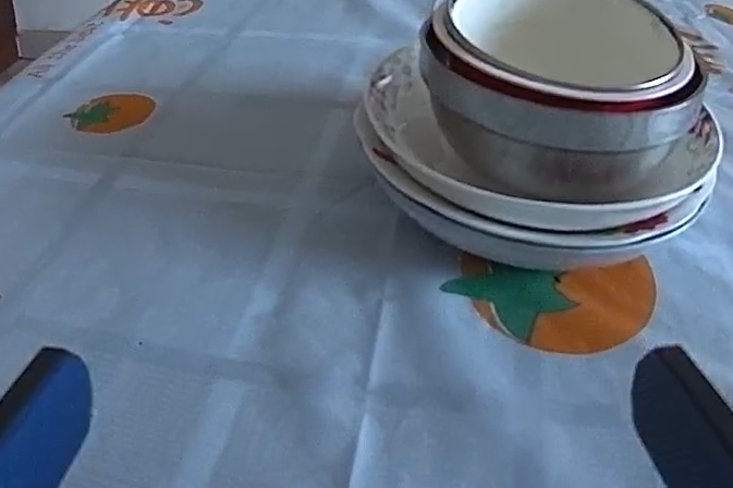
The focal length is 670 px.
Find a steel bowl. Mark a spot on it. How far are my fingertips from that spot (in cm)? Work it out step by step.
Where the fingertips would meet: pixel (356, 338), depth ≈ 13.1 cm
Steel bowl: pixel (542, 144), depth ≈ 24.2 cm
Forward = object depth - fingertip depth = 24.2 - 13.1 = 11.1 cm
Right of the fingertips ≈ 6.9 cm
Down from the fingertips ≈ -4.2 cm
Distance = √(forward² + right² + down²) = √(11.1² + 6.9² + (-4.2)²) = 13.7 cm
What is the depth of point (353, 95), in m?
0.420
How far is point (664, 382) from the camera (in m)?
0.100
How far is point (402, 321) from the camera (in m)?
0.258
